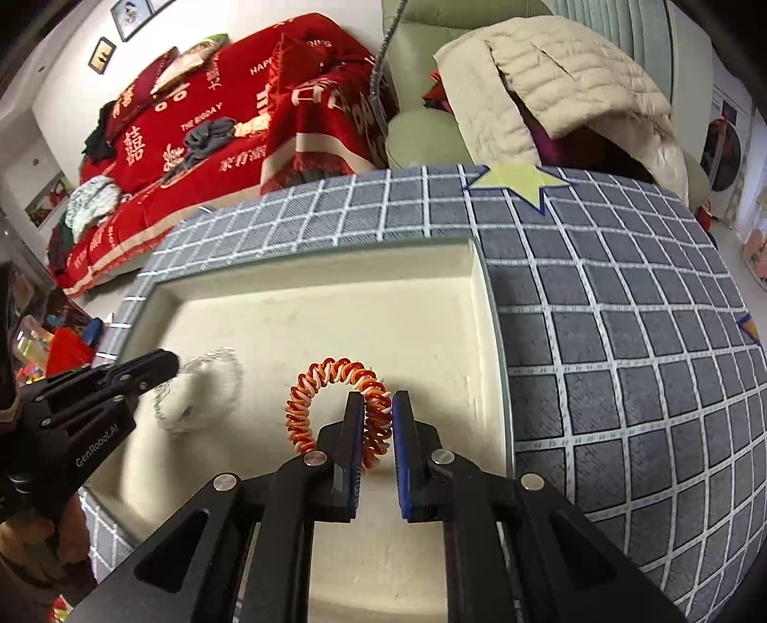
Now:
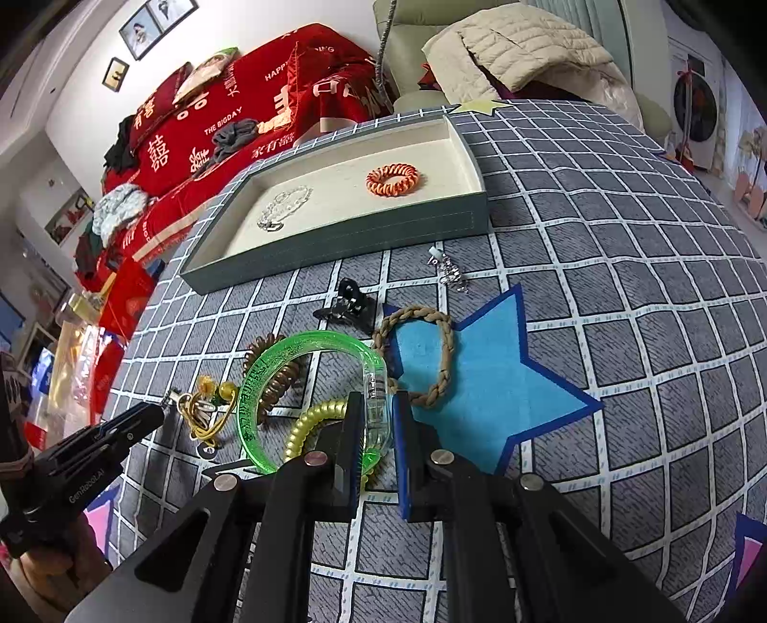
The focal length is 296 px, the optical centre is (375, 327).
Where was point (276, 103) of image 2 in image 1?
[258, 102]
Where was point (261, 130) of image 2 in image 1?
[238, 132]
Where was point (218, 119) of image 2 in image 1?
[196, 114]
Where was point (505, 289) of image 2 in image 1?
out of view
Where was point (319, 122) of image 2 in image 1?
[296, 138]
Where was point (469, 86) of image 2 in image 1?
[492, 118]
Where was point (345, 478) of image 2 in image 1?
on the gripper
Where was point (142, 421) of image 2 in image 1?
moved
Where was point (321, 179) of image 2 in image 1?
[242, 336]
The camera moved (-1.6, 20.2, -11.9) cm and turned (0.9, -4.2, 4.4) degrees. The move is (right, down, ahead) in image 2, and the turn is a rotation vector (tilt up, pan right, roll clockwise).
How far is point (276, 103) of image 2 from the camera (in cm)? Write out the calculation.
Match in image 1: (258, 102)
Lens distortion: too large to triangulate
Depth by eye ≈ 118.8 cm
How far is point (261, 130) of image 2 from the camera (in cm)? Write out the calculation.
Match in image 1: (238, 132)
Lens distortion: too large to triangulate
Depth by eye ≈ 117.7 cm
